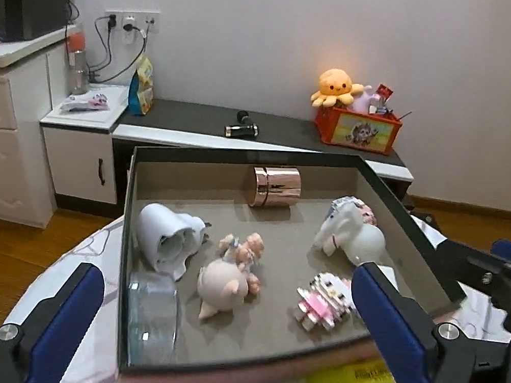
<question>In the camera image, the white plug adapter is absent from which side of the rose-gold cylinder at pixel <276, 187>: right or left?
A) left
B) right</question>
<answer>B</answer>
<question>From the camera, which is not to the right of the other, the rose-gold cylinder at pixel <276, 187> or the white plug adapter?
A) the white plug adapter
B) the rose-gold cylinder</question>
<answer>A</answer>
